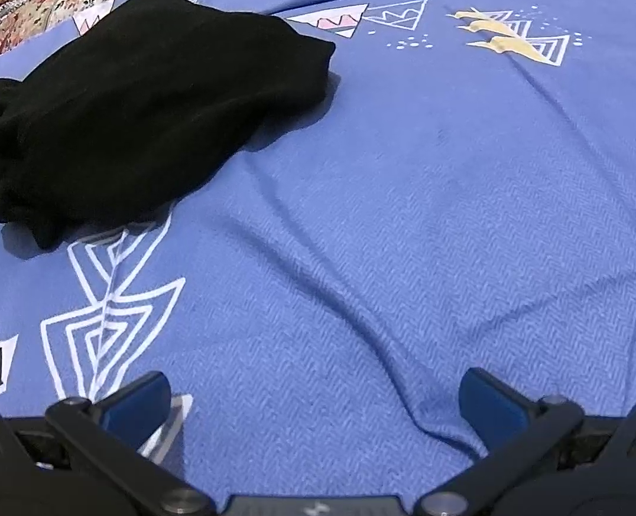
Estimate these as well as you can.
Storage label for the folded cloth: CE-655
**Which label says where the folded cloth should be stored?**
The folded cloth should be stored at CE-655.

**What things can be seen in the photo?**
Black cloth, blue patterned fabric, gripper jaws, patterned material in a corner

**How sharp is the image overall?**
Slightly soft and grainy

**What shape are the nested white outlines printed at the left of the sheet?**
Triangles

**Report the point-to-point distance between the spot at pixel [509, 249] and the point seen at [29, 9].**
33.4 inches.

**Tell me how far into the scene the spot at pixel [30, 263] sits, measured from the camera.**
9.5 inches.

**What is the distance between the camera and the point seen at [29, 9]?**
22.6 inches.

